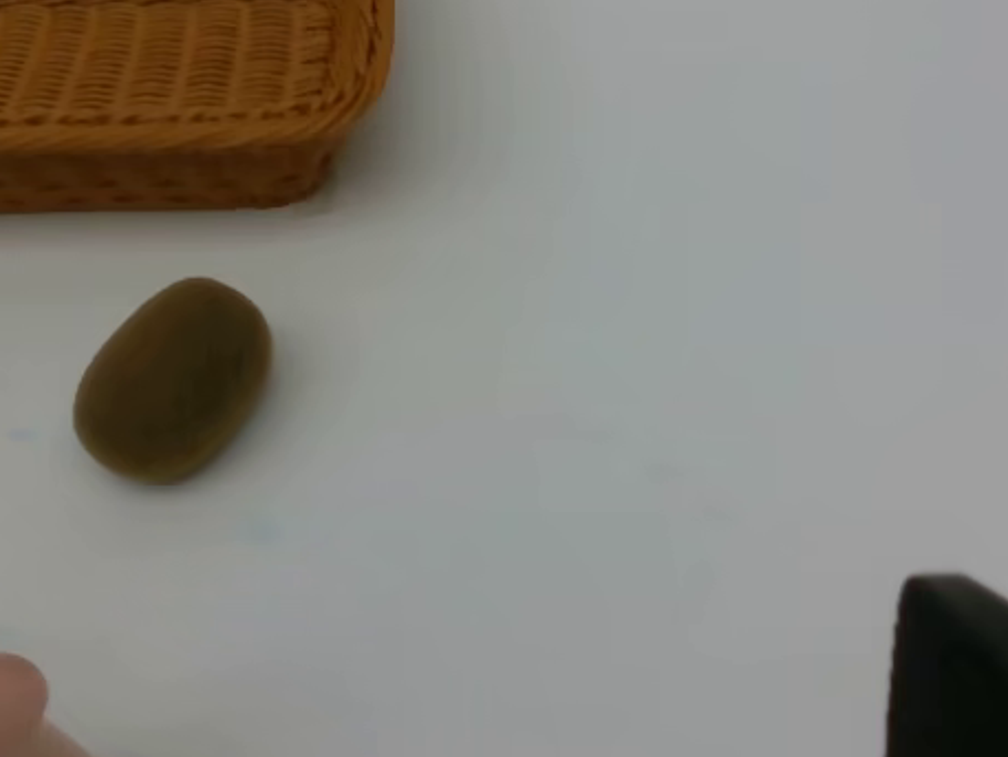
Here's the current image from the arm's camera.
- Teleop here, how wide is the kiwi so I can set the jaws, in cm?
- Approx. 7.8 centimetres
